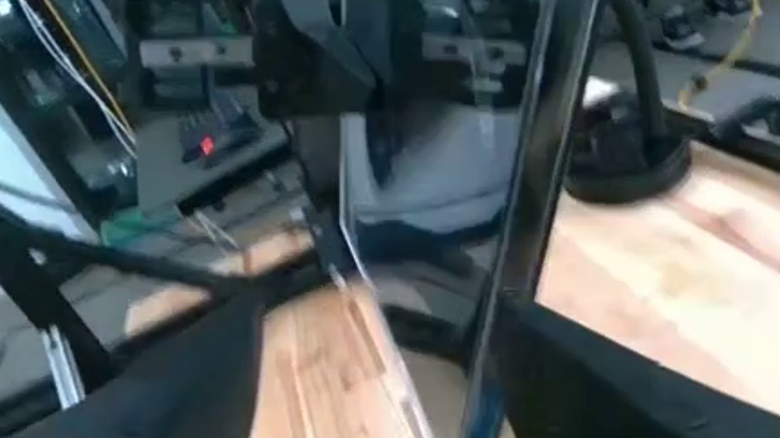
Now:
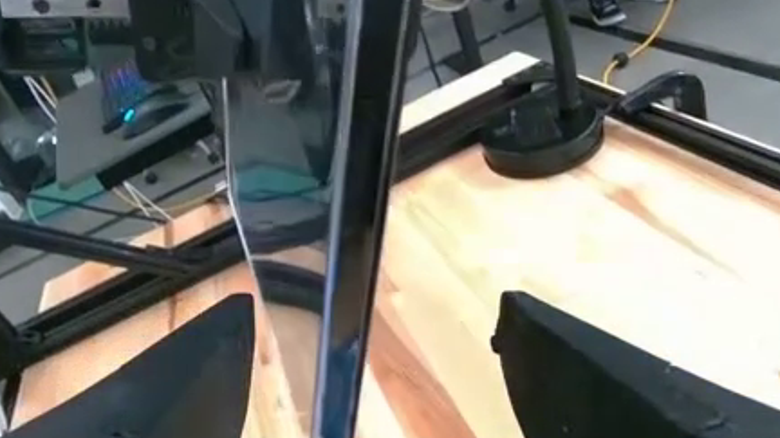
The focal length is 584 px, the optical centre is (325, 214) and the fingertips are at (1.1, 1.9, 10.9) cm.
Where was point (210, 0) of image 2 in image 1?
[334, 46]
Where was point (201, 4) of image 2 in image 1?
[326, 50]
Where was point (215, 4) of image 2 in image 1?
[340, 47]
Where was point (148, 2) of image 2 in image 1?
[273, 49]
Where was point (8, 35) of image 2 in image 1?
[143, 80]
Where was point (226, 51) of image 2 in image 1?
[351, 89]
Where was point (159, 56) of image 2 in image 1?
[280, 96]
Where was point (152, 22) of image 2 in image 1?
[275, 66]
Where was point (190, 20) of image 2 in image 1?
[314, 64]
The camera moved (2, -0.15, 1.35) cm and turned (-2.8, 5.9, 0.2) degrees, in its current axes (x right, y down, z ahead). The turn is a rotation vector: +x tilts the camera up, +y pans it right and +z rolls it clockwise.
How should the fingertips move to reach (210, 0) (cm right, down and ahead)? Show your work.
Same point in image 1: (334, 46)
Lens distortion: small
Without the rotation = (334, 46) rotated by (2.8, -5.9, -0.2) degrees = (273, 14)
Parallax in x = 273 − 210 = 63 px
Pixels from centre = 273 − 325 = -52 px
Depth = (focal length × move right − pixels from centre × move ahead) ÷ parallax = (584 × 2 − (-52) × 1.35) ÷ 63 = (1168 − (-70.2)) ÷ 63 = 1238.2 ÷ 63 = 19.7 cm
Right of the camera = (x − centre x) × depth ÷ focal length = (210 − 325) × 19.7 ÷ 584 = -3.9 cm
Down from the camera = (y − centre y) × depth ÷ focal length = (0 − 214) × 19.7 ÷ 584 = -7.2 cm
From the fingertips = (right, down, depth) − fingertips = (-3.9, -7.2, 19.7) − (1.1, 1.9, 10.9) = (-5.0, -9.1, 8.8) cm
Between the fingers? no
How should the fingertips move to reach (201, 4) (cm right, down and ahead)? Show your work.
Same point in image 1: (326, 50)
Lens distortion: small
Without the rotation = (326, 50) rotated by (2.8, -5.9, -0.2) degrees = (265, 18)
Parallax in x = 265 − 201 = 64 px
Pixels from centre = 265 − 325 = -60 px
Depth = (focal length × move right − pixels from centre × move ahead) ÷ parallax = (584 × 2 − (-60) × 1.35) ÷ 64 = (1168 − (-81)) ÷ 64 = 1249 ÷ 64 = 19.5 cm
Right of the camera = (x − centre x) × depth ÷ focal length = (201 − 325) × 19.5 ÷ 584 = -4.1 cm
Down from the camera = (y − centre y) × depth ÷ focal length = (4 − 214) × 19.5 ÷ 584 = -7.0 cm
From the fingertips = (right, down, depth) − fingertips = (-4.1, -7.0, 19.5) − (1.1, 1.9, 10.9) = (-5.2, -8.9, 8.6) cm
Between the fingers? no
